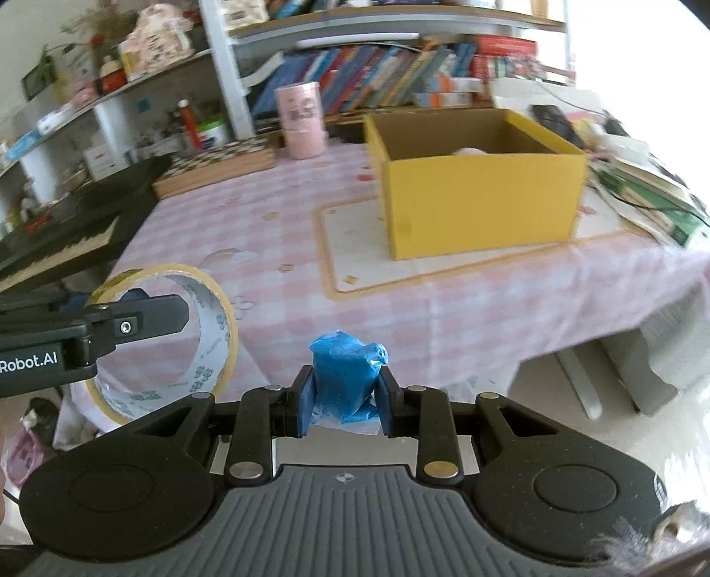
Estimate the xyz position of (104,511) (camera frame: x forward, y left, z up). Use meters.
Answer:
(0.037, 0.041, -0.037)

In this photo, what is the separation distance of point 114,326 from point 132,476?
70mm

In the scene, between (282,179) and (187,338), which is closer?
(187,338)

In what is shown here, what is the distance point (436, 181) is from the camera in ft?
0.98

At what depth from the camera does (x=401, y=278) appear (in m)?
0.35

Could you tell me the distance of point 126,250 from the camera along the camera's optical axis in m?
0.52

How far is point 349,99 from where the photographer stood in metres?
0.78

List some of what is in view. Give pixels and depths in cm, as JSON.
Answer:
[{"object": "black keyboard", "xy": [67, 231], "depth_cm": 63.0}, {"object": "open yellow box", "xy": [479, 191], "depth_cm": 30.6}]

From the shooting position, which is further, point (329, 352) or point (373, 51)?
point (373, 51)

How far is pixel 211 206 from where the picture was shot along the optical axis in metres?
0.57

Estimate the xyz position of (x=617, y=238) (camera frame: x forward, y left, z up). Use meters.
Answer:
(0.340, -0.384, 0.079)

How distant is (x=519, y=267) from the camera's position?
33.1 centimetres

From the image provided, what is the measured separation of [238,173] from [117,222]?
11.46 inches

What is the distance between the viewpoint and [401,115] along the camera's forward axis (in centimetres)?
44.0

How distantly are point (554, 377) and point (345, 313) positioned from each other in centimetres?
102.1

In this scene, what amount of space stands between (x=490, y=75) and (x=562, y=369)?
1.00 meters

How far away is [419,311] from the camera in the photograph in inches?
13.10

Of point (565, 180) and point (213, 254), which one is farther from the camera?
point (213, 254)
